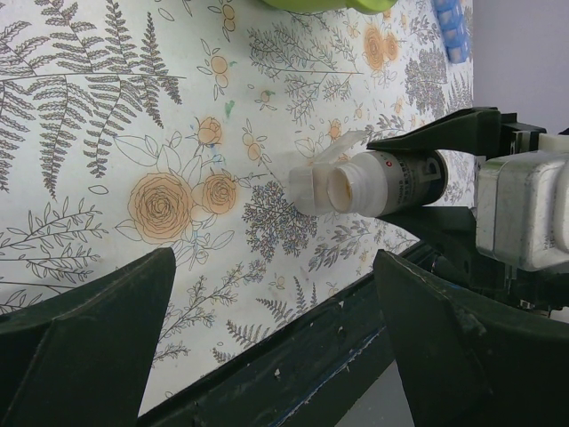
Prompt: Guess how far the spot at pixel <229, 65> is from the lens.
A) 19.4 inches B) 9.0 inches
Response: B) 9.0 inches

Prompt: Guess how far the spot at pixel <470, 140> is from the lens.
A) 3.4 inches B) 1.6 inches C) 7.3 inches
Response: C) 7.3 inches

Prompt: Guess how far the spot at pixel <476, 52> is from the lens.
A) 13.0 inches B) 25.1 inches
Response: B) 25.1 inches

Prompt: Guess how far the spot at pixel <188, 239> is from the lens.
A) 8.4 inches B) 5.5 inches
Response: A) 8.4 inches

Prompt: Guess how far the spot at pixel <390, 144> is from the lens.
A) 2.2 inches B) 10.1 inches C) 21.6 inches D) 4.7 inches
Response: B) 10.1 inches

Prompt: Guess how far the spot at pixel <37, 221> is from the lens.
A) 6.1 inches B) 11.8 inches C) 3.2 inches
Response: A) 6.1 inches

